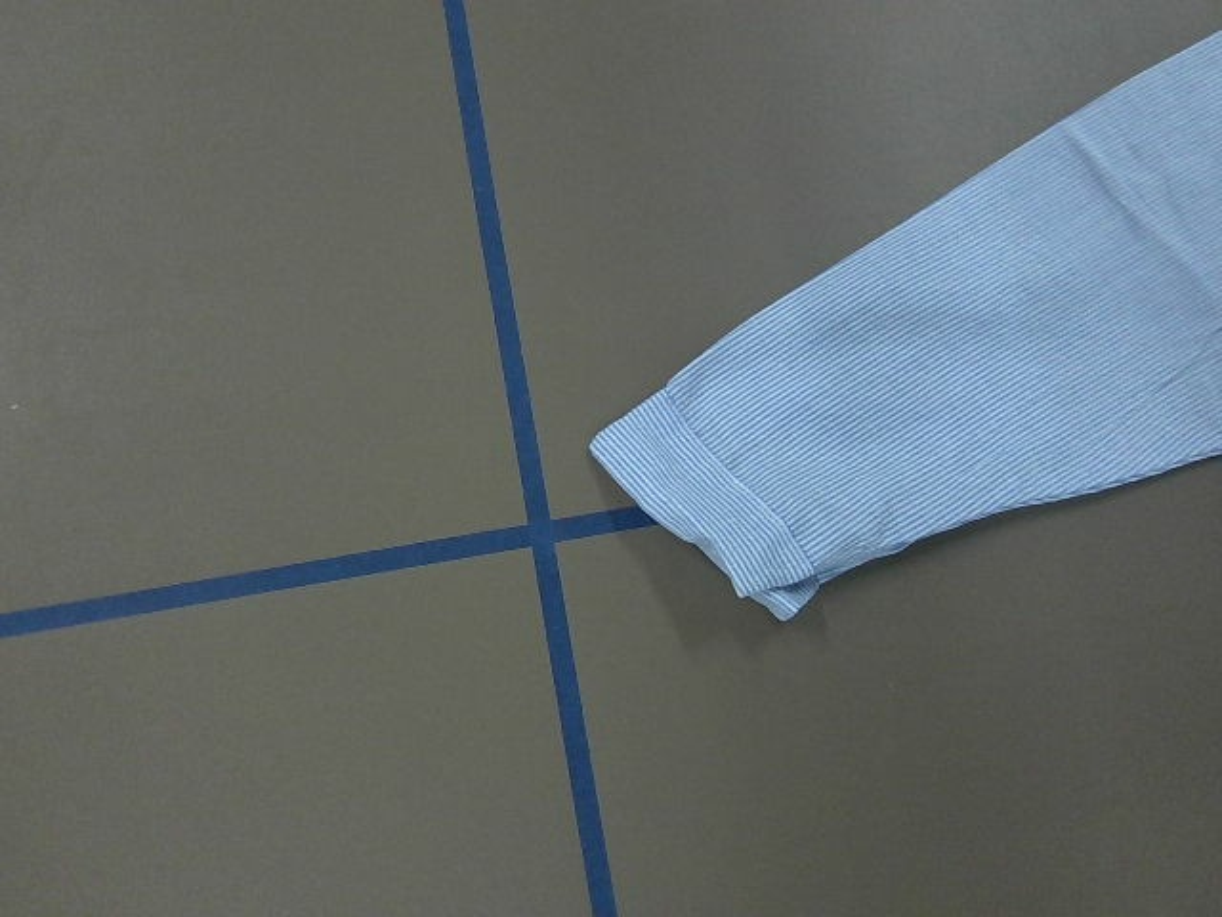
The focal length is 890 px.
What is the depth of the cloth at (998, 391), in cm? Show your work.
Actual size ≈ 14.5 cm
Opposite edges: (897, 228), (1065, 497)
Size in the image = √((1065 − 897)² + (497 − 228)²) = 317 px
Distance from the camera = focal length × actual size / size in the image = 890 × 14.5 / 317 = 40.7 cm
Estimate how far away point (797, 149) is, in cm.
42.7
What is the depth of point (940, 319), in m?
0.41
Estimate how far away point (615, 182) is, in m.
0.42
